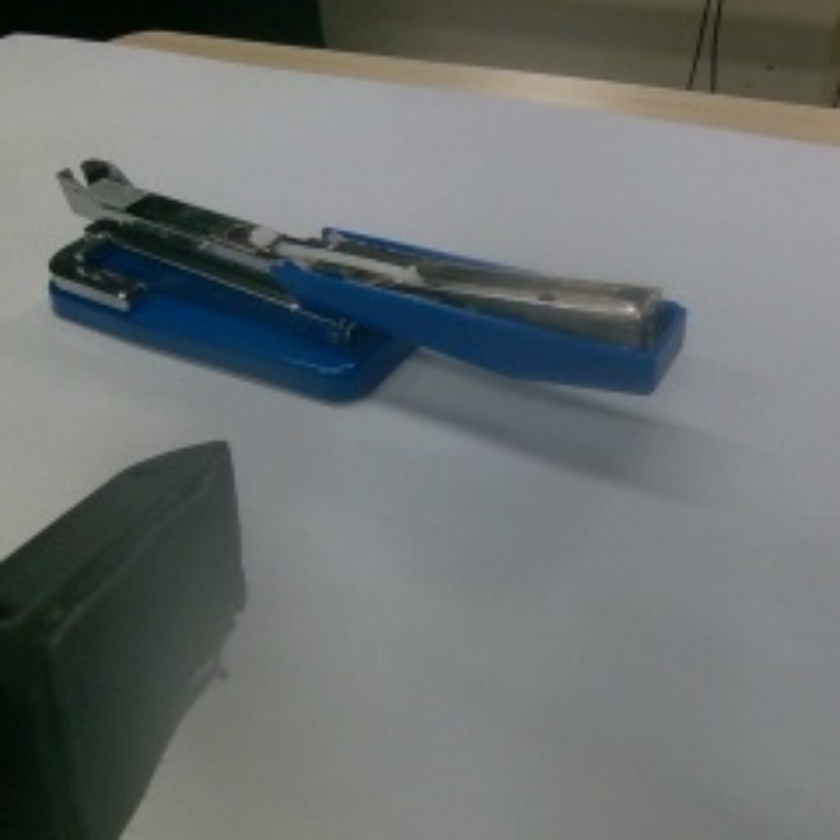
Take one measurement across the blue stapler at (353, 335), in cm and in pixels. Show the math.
Real span ≈ 4.7 cm
Edges: (339, 399), (376, 239)
Span in the image = √((376 - 339)² + (399 - 239)²) = 164 px
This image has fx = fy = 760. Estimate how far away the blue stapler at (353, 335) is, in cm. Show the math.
Distance = focal length × real span / span in the image = 760 × 4.7 / 164 = 21.8 cm
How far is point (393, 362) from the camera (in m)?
0.225
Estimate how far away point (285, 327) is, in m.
0.224
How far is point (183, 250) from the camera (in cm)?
23.7
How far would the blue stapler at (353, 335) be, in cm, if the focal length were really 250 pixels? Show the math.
Distance = focal length × real span / span in the image = 250 × 4.7 / 164 = 7.2 cm
